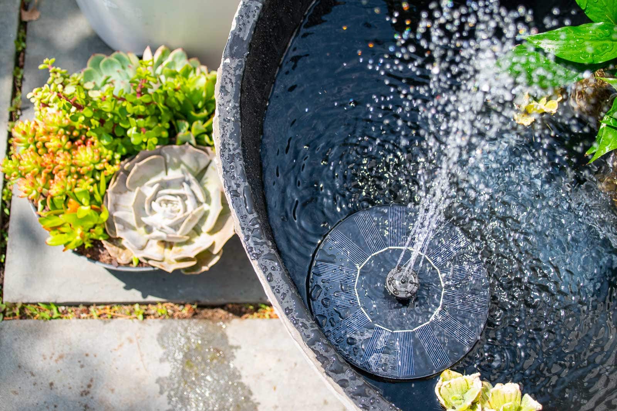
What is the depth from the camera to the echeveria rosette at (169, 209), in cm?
132.4
